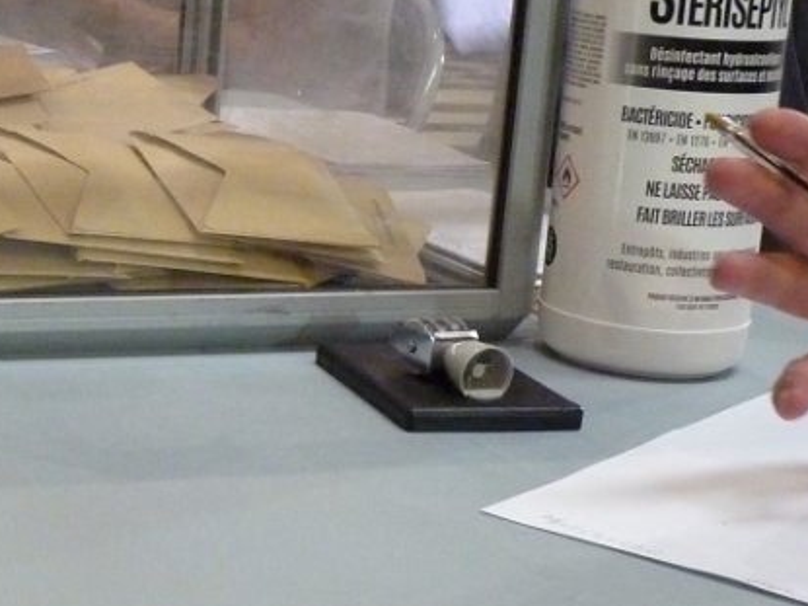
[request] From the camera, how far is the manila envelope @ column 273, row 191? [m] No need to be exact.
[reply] That's 1.3 meters.
